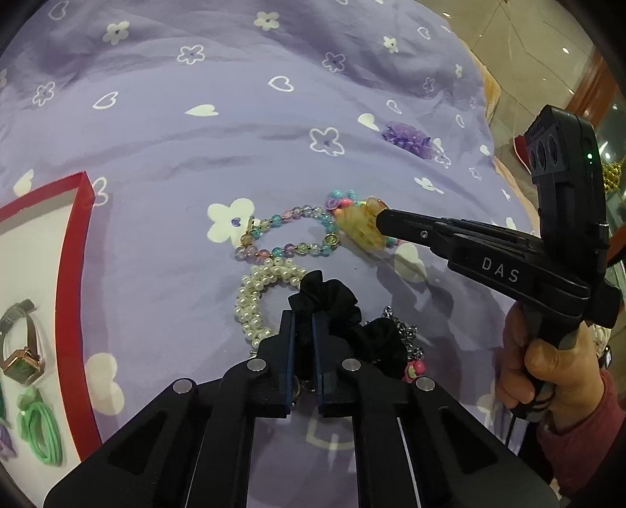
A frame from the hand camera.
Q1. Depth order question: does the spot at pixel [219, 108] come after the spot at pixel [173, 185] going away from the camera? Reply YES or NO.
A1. YES

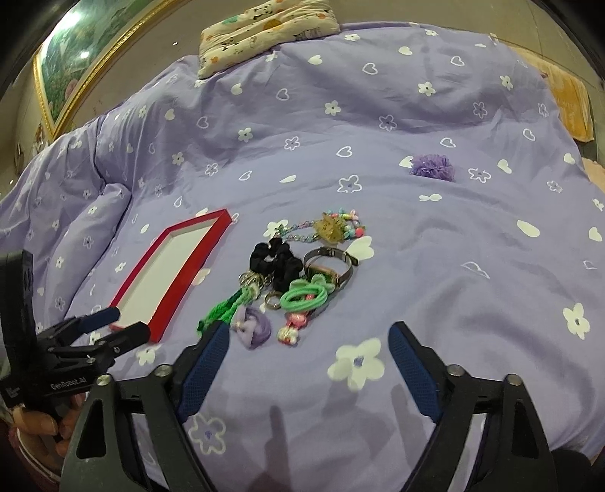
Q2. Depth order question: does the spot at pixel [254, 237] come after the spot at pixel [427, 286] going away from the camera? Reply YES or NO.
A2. YES

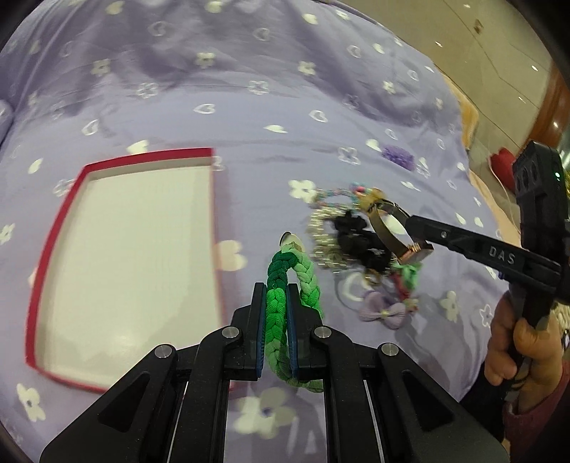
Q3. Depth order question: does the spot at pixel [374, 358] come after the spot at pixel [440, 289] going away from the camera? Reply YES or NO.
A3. NO

